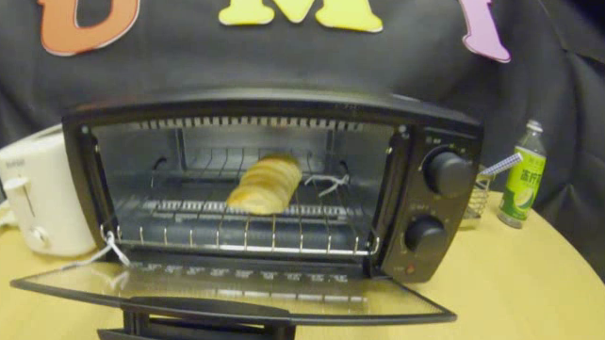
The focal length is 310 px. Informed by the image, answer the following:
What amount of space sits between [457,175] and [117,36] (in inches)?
27.04

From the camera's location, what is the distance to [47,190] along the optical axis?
22.3cm

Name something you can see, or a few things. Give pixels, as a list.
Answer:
- wire rack [247, 228]

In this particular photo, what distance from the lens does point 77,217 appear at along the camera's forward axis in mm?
247

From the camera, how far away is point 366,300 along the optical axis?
0.250 meters

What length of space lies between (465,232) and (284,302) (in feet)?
0.997

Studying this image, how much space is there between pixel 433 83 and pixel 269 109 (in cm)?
58.3

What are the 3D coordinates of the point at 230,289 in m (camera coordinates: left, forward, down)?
(0.061, 0.244, 0.119)

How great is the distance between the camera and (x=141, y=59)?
1.827 ft

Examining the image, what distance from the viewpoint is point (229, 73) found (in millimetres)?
590

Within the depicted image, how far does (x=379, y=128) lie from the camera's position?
219 mm

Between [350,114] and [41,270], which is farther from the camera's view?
[41,270]

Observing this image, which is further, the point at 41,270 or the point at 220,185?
the point at 220,185

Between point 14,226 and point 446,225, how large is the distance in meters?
0.551

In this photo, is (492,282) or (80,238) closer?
(80,238)

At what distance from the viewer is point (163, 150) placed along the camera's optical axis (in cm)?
35.8

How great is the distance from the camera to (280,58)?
23.51 inches

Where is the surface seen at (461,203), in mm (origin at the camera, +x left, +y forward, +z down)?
(-131, 230, 22)
